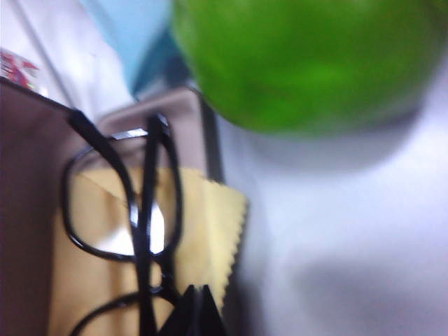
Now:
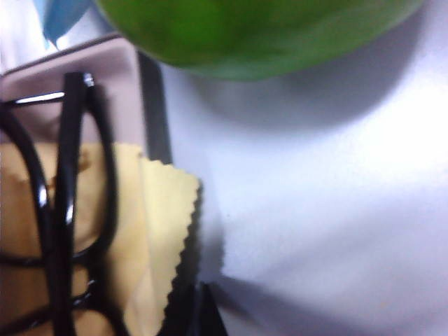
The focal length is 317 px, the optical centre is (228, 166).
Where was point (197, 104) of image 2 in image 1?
[246, 147]
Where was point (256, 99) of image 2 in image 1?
[293, 145]
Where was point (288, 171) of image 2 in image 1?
[318, 199]
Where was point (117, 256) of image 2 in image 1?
[185, 263]
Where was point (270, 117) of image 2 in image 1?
[304, 159]
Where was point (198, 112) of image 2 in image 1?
[247, 153]
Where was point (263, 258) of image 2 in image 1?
[300, 266]
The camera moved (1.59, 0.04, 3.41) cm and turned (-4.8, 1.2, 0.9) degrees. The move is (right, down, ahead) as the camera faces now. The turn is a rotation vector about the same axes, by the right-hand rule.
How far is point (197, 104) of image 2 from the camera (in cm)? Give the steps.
In image 1: (246, 147)
Lens distortion: small
With the camera's turn undone = (246, 147) rotated by (4.8, -1.2, -0.9) degrees = (239, 120)
Disparity in x = 239 - 197 = 42 px
Pixels from centre = 239 - 228 = 11 px
Depth = (focal length * move right - pixels from centre * move ahead) / disparity = (317 * 1.59 - 11 * 3.41) / 42 = (504.03 - 37.51) / 42 = 466.52 / 42 = 11.1 cm
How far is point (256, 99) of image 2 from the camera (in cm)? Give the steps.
In image 1: (293, 145)
Lens distortion: small
With the camera's turn undone = (293, 145) rotated by (4.8, -1.2, -0.9) degrees = (286, 117)
Disparity in x = 286 - 256 = 30 px
Pixels from centre = 286 - 228 = 58 px
Depth = (focal length * move right - pixels from centre * move ahead) / disparity = (317 * 1.59 - 58 * 3.41) / 30 = (504.03 - 197.78) / 30 = 306.25 / 30 = 10.2 cm
